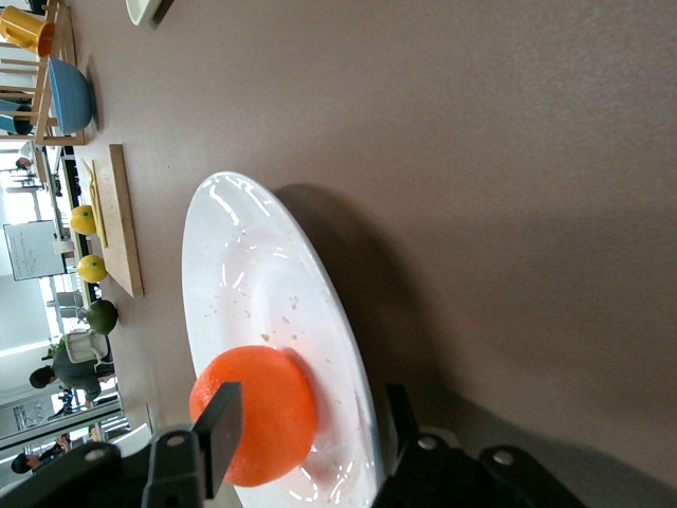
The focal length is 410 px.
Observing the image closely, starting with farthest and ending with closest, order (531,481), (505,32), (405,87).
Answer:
(405,87), (505,32), (531,481)

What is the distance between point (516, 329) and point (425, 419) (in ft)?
0.207

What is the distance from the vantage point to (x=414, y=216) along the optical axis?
0.513 ft

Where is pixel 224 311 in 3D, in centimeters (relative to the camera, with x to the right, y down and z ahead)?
(-8.2, 3.9, 28.8)

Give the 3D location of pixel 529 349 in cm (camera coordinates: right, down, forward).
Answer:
(5.8, 2.9, 12.6)

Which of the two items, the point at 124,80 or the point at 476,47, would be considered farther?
the point at 124,80

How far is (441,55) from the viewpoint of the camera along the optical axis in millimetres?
135

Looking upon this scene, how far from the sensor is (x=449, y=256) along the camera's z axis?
0.146m

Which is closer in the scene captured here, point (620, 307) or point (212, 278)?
point (620, 307)

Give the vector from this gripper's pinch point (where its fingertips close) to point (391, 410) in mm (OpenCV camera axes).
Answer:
(27, -9, -29)

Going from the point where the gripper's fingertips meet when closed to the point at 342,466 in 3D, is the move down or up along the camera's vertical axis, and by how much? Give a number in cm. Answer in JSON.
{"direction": "down", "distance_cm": 5.0}

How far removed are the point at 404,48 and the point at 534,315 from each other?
10.3 centimetres

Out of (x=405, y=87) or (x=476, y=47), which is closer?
(x=476, y=47)

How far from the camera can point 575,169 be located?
10.7 cm

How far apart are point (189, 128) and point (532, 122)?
304mm

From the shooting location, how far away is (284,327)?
0.243m

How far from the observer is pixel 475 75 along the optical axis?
0.126 metres

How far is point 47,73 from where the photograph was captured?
2.804ft

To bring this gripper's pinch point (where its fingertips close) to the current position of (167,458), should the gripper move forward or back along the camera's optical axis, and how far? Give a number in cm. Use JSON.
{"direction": "back", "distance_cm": 5.9}

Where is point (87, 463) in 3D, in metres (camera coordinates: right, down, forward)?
(-0.063, 0.052, 0.101)

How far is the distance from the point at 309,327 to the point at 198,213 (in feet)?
0.334

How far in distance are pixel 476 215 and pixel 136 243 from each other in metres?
0.619

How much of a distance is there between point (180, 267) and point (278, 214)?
324 millimetres

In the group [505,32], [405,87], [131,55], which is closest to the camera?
[505,32]

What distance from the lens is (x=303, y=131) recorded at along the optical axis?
0.686 ft

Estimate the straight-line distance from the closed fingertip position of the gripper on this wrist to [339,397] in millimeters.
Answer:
44

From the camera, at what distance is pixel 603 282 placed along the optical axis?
0.106 m
